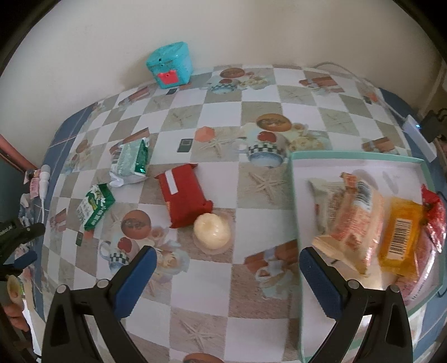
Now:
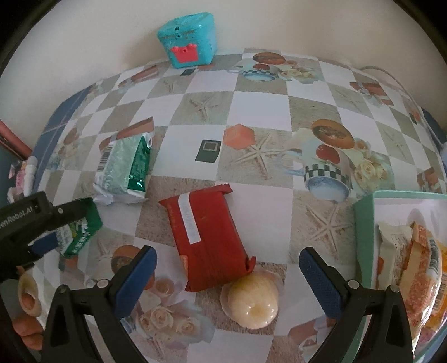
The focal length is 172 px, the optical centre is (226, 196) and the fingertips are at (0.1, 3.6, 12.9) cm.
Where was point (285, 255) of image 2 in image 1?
[234, 202]
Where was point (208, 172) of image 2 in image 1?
[185, 158]
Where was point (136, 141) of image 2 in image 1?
[139, 143]
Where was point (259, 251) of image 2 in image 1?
[217, 201]
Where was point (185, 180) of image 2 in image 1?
[170, 165]
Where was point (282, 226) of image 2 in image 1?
[231, 185]
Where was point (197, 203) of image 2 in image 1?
[176, 173]
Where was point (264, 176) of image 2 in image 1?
[219, 156]
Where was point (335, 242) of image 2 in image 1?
[273, 193]
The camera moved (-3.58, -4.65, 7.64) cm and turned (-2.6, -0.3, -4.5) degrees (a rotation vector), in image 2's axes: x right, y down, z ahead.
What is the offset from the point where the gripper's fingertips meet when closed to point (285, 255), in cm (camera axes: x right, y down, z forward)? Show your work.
In image 1: (234, 202)
Lens distortion: too large to triangulate
Depth by eye ≈ 12.2 cm
Right of the camera ≈ 4.6 cm
Down from the camera ≈ 4.5 cm
Offset = (right, down, depth) - fingertips = (4.6, 4.5, 12.2) - (0.1, 3.6, 12.9) = (4.5, 0.9, -0.7) cm
If I closed now, would that point be between the fingertips? maybe
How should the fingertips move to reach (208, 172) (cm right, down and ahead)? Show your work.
In image 1: (185, 158)
Lens distortion: too large to triangulate
Depth by eye ≈ 15.1 cm
Right of the camera = (x - centre x) × depth / focal length = (208 - 226) × 15.1 / 172 = -1.6 cm
Down from the camera = (y - centre y) × depth / focal length = (172 - 196) × 15.1 / 172 = -2.1 cm
Offset = (right, down, depth) - fingertips = (-1.6, -2.1, 15.1) - (0.1, 3.6, 12.9) = (-1.7, -5.7, 2.2) cm
If I closed now, would that point be between the fingertips? no
